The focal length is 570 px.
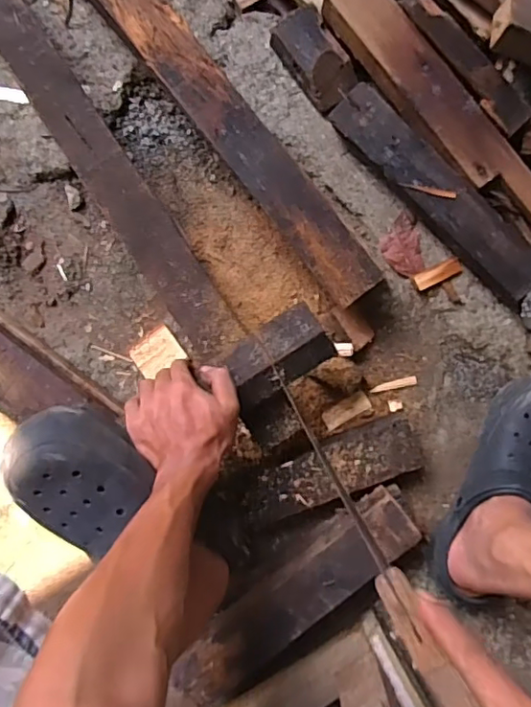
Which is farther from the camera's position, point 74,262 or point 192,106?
point 74,262

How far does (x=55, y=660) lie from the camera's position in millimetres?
323

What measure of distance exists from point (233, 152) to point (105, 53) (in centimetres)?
25.3

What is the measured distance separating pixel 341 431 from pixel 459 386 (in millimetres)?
162

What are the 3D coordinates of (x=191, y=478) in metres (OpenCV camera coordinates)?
(-0.065, 0.108, 0.502)

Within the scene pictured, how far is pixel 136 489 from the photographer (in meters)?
0.528

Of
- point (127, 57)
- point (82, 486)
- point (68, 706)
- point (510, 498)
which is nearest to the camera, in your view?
point (68, 706)

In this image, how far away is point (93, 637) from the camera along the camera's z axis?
33.9 cm

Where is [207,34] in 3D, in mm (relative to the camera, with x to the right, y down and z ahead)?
(-74, -409, 716)

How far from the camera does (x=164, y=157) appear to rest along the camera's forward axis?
2.437 ft

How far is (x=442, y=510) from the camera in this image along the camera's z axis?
723mm

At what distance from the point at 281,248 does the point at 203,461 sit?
309mm

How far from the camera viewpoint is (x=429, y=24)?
0.641 metres

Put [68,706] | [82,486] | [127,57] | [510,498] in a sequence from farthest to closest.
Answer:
[127,57] > [510,498] > [82,486] > [68,706]

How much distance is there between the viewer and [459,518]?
2.182 ft

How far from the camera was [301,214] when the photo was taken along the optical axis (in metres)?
0.630

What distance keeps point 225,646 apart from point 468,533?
0.976 ft

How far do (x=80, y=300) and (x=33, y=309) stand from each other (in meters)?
0.065

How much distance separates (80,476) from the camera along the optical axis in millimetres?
502

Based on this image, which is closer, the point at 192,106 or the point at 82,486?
the point at 82,486

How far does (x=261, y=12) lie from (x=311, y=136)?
0.177 meters

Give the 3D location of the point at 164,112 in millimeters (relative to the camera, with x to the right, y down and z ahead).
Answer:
(-133, -317, 738)

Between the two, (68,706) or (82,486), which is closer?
(68,706)
